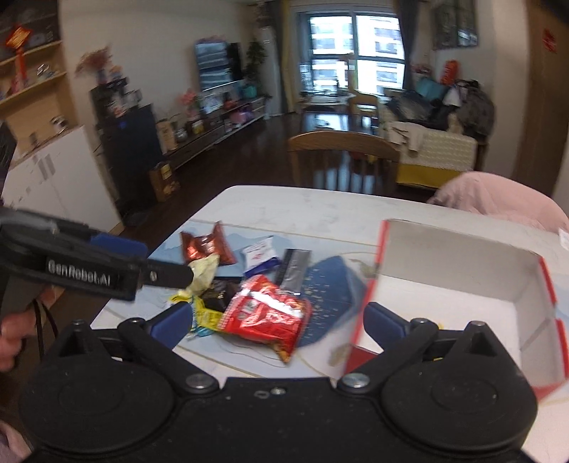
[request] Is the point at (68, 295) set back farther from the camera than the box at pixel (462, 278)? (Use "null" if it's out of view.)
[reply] yes
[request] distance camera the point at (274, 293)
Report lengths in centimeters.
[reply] 35.5
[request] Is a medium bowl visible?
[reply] no
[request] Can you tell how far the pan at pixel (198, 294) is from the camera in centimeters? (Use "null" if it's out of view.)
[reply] null
